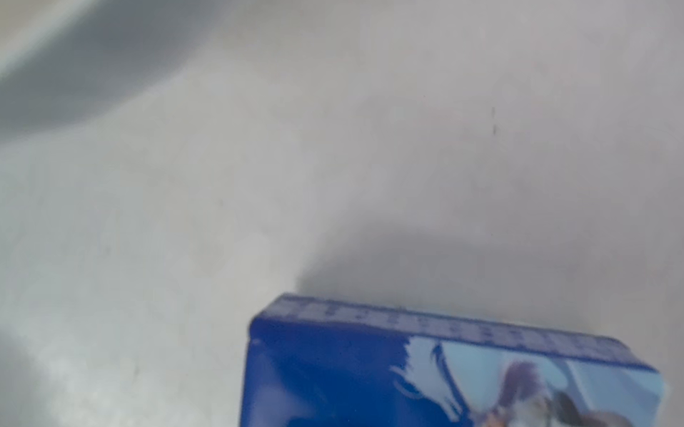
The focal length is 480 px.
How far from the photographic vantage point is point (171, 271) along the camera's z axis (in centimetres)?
11.3

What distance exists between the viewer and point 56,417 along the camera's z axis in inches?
4.68

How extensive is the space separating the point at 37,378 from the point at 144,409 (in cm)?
2.4

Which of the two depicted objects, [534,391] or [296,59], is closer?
[534,391]

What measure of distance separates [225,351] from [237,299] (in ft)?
0.038

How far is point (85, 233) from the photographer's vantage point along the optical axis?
0.376 ft

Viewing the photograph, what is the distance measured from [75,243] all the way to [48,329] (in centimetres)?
1.9

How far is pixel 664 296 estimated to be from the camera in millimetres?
98

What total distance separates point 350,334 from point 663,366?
0.079 meters

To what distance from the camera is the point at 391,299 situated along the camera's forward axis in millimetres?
107

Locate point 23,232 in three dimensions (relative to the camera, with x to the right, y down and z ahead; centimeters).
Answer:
(-6.7, 0.4, 11.6)

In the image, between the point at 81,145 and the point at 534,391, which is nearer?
the point at 534,391

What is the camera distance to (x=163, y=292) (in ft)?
0.373

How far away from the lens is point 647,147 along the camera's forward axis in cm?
9.7

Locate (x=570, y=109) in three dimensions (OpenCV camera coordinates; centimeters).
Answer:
(5.0, -2.1, 9.9)

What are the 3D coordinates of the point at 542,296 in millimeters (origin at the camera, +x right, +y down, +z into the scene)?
(46, 18, 102)

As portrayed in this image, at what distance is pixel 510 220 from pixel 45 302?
0.104m

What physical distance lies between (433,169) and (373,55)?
26mm

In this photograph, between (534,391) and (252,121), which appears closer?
(534,391)

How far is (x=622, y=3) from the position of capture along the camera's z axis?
9.6cm

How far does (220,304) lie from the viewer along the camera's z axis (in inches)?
4.42
